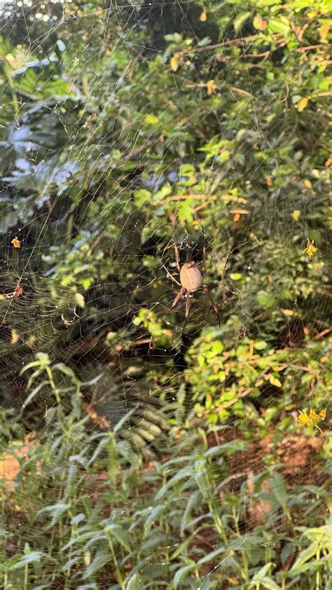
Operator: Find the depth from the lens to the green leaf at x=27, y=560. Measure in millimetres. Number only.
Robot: 1383
